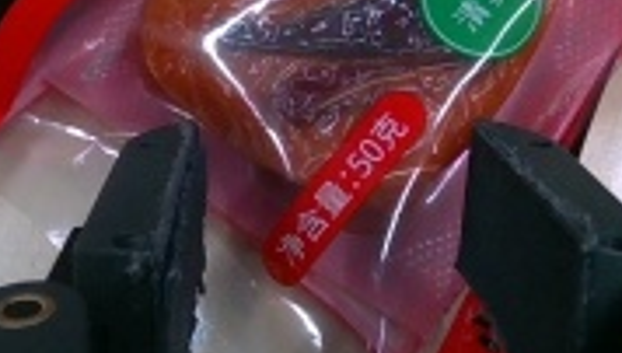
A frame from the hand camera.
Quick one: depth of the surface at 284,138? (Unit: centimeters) Roughly 9.2cm.
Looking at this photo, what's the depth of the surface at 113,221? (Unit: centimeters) Depth: 7.3cm.
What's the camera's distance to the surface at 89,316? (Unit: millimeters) I'd estimate 69mm.
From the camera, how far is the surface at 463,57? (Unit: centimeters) 9.3cm.
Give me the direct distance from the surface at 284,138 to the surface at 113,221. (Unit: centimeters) It comes to 2.6cm.
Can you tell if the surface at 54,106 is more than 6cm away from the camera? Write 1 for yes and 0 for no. 1
